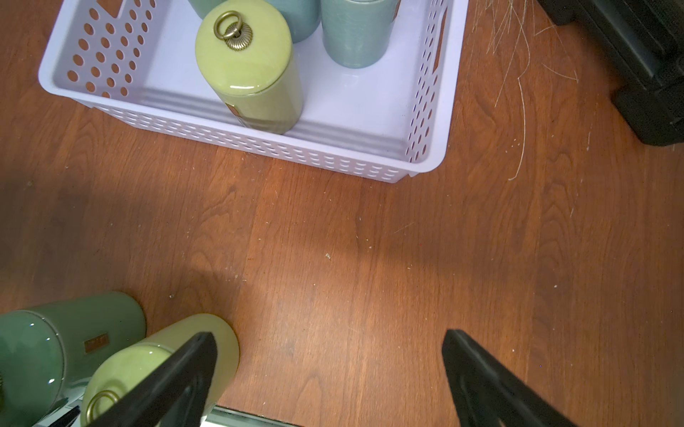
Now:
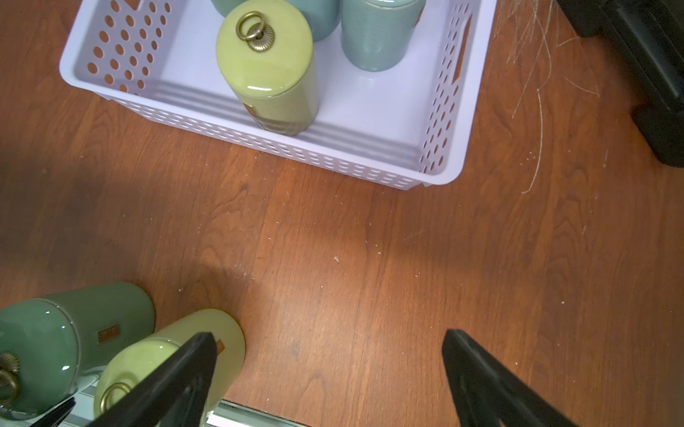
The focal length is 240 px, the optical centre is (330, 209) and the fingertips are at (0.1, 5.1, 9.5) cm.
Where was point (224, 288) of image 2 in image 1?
[216, 291]
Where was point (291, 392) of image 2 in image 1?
[287, 394]
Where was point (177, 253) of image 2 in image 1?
[167, 259]
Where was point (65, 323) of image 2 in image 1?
[50, 334]
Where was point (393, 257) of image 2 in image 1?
[385, 250]
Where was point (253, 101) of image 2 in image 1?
[235, 100]
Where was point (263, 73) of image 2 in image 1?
[243, 71]
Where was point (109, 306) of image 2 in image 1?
[96, 315]
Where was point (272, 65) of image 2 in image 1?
[251, 63]
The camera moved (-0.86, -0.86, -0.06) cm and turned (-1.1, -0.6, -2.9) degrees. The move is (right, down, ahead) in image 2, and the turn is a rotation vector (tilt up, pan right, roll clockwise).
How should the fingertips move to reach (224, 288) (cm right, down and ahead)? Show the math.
Same point in image 1: (216, 291)
Lens distortion: small
With the camera's turn undone = (216, 291) rotated by (1.1, 0.6, 2.9) degrees = (216, 280)
Parallax in x = 216 - 224 = -8 px, too small to triangulate
Depth by eye ≈ 25.6 cm
Right of the camera ≈ -11.3 cm
Down from the camera ≈ 7.8 cm
Offset = (right, down, depth) - fingertips = (-11.3, 7.8, 25.6) - (0.1, 5.1, 9.5) = (-11.4, 2.7, 16.1) cm
Would closing now pinch that exact spot? no
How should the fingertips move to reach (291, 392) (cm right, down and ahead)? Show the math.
Same point in image 1: (287, 394)
Lens distortion: small, but non-square pixels can throw off triangulation
Depth by eye ≈ 24.5 cm
Right of the camera ≈ -4.0 cm
Down from the camera ≈ 17.5 cm
Offset = (right, down, depth) - fingertips = (-4.0, 17.5, 24.5) - (0.1, 5.1, 9.5) = (-4.1, 12.4, 15.0) cm
Would closing now pinch that exact spot? no
